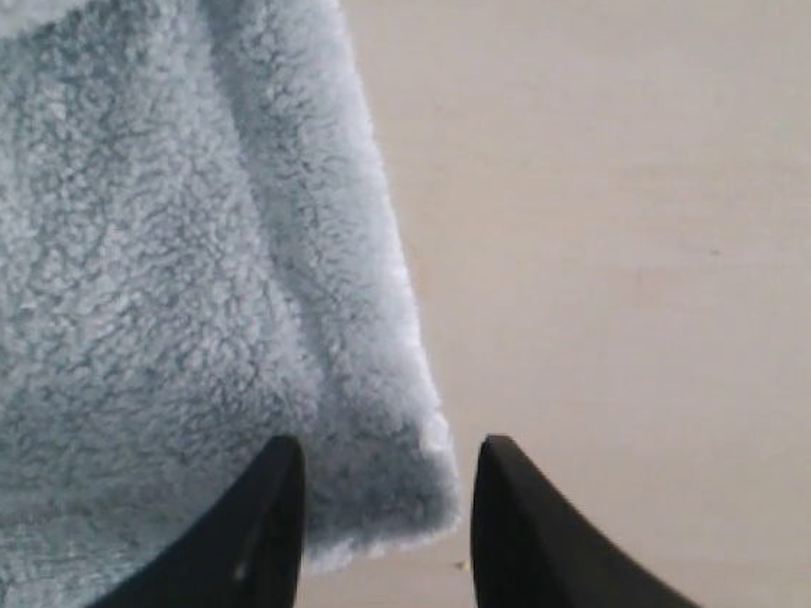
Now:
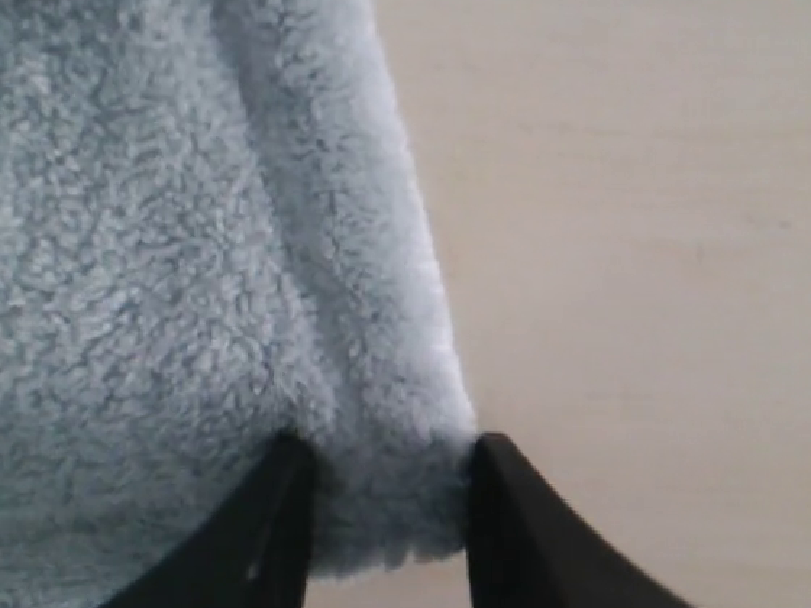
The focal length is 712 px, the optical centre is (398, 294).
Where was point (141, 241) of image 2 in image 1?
[144, 252]
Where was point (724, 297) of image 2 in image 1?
[662, 315]
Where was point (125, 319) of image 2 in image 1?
[127, 320]
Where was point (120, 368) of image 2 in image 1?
[121, 366]
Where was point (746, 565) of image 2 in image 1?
[686, 559]
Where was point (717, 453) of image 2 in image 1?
[658, 455]
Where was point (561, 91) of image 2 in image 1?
[519, 133]
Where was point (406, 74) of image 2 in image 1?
[385, 115]
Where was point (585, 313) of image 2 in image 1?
[541, 327]
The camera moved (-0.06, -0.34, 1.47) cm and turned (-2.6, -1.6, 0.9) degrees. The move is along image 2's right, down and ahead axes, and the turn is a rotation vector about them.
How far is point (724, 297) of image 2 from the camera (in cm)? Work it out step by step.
In image 1: (662, 315)
Lens distortion: small
Without the rotation = (662, 315) rotated by (2.6, 1.6, -0.9) degrees = (685, 278)
Disparity in x = 685 - 724 = -39 px
Pixels from centre = 685 - 398 = 287 px
Depth = (focal length × move right - pixels from centre × move ahead) / disparity = (712 × (-0.06) - 287 × 1.47) / (-39) = (-42.72 - 421.89) / (-39) = -464.61 / (-39) = 11.9 cm
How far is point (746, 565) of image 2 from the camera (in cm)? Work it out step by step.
In image 1: (686, 559)
Lens distortion: small
Without the rotation = (686, 559) rotated by (2.6, 1.6, -0.9) degrees = (709, 521)
Disparity in y = 521 - 565 = -44 px
Pixels from centre = 521 - 294 = 227 px
Depth = (focal length × move down - pixels from centre × move ahead) / disparity = (712 × (-0.34) - 227 × 1.47) / (-44) = (-242.08 - 333.69) / (-44) = -575.77 / (-44) = 13.1 cm
